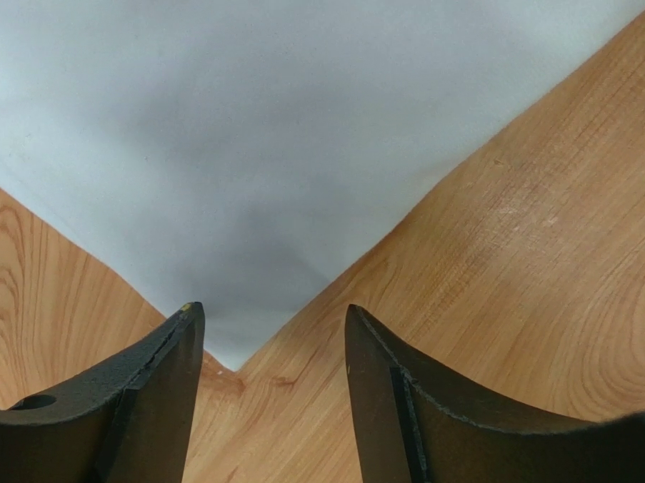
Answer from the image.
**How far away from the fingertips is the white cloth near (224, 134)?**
6.1 cm

